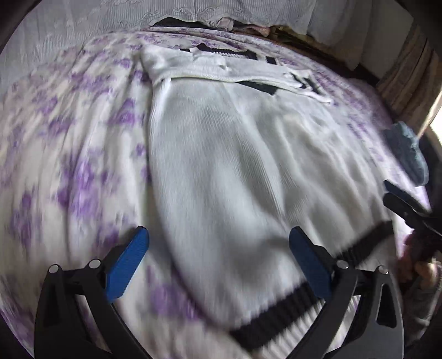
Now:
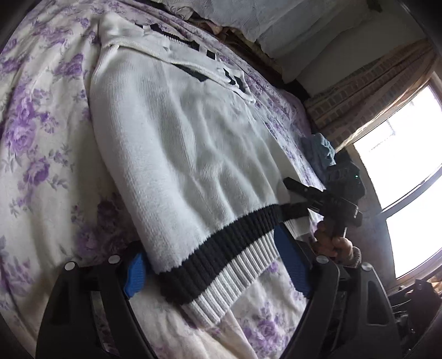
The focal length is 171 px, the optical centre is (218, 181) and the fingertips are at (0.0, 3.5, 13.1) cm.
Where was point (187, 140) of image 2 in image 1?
[271, 175]
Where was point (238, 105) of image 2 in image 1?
[318, 112]
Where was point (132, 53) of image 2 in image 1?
[188, 83]
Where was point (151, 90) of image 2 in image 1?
[220, 123]
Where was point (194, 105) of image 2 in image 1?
[273, 127]
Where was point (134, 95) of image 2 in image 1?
[201, 133]
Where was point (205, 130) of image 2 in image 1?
[290, 156]
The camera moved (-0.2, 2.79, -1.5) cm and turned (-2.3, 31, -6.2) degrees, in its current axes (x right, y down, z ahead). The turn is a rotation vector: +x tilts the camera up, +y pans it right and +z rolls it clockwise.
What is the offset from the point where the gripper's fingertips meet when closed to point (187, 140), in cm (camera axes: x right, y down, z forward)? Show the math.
Same point in image 1: (271, 175)
Lens distortion: small
Corrected for the turn = (271, 175) rotated by (2.3, -31, 6.2) degrees = (177, 169)
Disparity in y = 169 - 140 = 29 px
Pixels from centre = 169 - 181 = -12 px
Depth = (focal length × move down - pixels from centre × move ahead) / disparity = (171 × 2.79 - (-12) × (-1.5)) / 29 = (477.09 - 18) / 29 = 459.09 / 29 = 15.8 cm
Right of the camera ≈ -3.0 cm
Down from the camera ≈ -4.0 cm
Offset = (right, down, depth) - fingertips = (-3.0, -4.0, 15.8) - (0.0, 3.5, 13.1) = (-3.0, -7.5, 2.7) cm
Would the fingertips close on that exact spot? no
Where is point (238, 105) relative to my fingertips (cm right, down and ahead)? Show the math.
Same point in image 1: (318, 112)
Lens distortion: too large to triangulate
Depth by eye ≈ 29.5 cm
Right of the camera ≈ 3.7 cm
Down from the camera ≈ -14.2 cm
Offset = (right, down, depth) - fingertips = (3.7, -14.2, 29.5) - (0.0, 3.5, 13.1) = (3.7, -17.7, 16.4) cm
Would the fingertips close on that exact spot? no
